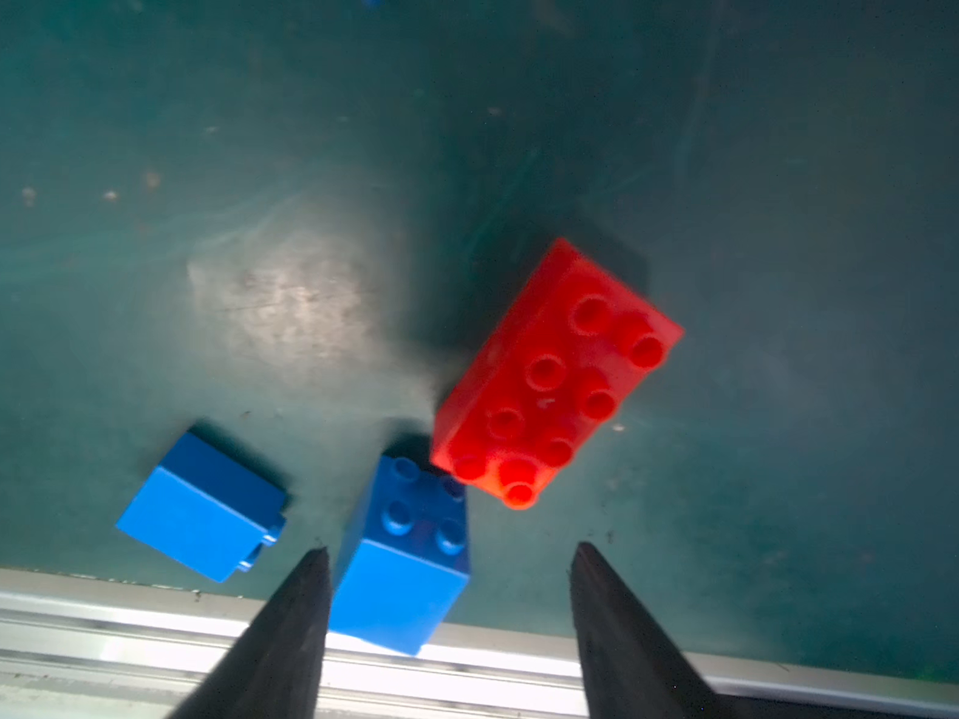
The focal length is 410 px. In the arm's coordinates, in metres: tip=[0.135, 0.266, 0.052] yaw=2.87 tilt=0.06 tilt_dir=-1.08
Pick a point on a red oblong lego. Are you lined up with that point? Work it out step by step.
Red oblong lego: pixel (582, 337)
Spot straight below the gripper: (439, 442)
Offset right in the image ~ 0.035 m
Offset up in the image ~ 0.045 m
Image right, in the arm's axes = (cos(yaw), sin(yaw)) = (cos(2.87), sin(2.87)) = (-0.963, 0.268)
Image up, in the arm's axes = (-sin(yaw), cos(yaw)) = (-0.268, -0.963)
Move = offset right * image right + offset up * image up = 0.035 * (-0.963, 0.268) + 0.045 * (-0.268, -0.963) = (-0.046, -0.034) m
New position = tip + move = (0.135, 0.266) + (-0.046, -0.034) = (0.089, 0.232) m
Distance to move = sqrt((-0.046)**2 + (-0.034)**2) = 0.057 m
Lined up (within 0.02 m)? 0.057 >= 0.02, so no
